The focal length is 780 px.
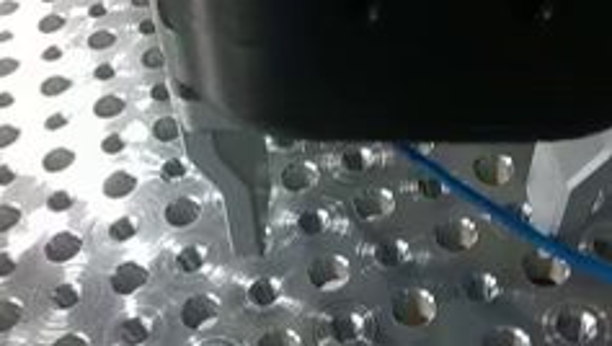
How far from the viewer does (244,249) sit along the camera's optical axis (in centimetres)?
16.9

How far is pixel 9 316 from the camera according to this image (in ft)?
0.579

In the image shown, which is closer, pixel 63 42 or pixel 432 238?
pixel 432 238

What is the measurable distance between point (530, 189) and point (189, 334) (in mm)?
78

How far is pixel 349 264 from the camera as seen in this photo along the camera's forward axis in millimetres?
167

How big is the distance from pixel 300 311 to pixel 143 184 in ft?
0.183

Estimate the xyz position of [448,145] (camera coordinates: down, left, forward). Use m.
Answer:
(-0.006, -0.033, 0.182)

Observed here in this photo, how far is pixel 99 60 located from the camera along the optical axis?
225mm

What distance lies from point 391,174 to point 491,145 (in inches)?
0.95

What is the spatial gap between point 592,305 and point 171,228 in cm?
9.4

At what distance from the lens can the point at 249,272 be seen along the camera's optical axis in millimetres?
171

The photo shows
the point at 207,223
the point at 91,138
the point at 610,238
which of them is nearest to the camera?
the point at 610,238

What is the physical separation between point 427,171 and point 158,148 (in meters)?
0.069

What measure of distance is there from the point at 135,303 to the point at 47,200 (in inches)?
1.64

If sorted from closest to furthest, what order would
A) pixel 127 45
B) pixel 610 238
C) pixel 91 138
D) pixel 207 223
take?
pixel 610 238, pixel 207 223, pixel 91 138, pixel 127 45

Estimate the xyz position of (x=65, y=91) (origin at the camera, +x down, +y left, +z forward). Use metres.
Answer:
(-0.022, 0.066, 0.220)

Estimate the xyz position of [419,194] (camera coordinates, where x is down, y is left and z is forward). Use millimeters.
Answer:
(5, -26, 175)

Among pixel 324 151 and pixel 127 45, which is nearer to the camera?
pixel 324 151

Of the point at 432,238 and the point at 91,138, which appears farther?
the point at 91,138

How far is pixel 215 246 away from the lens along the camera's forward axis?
0.177m

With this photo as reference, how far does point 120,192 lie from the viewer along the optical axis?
0.634 feet

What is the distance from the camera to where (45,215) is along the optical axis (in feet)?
0.632

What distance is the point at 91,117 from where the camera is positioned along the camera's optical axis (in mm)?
212
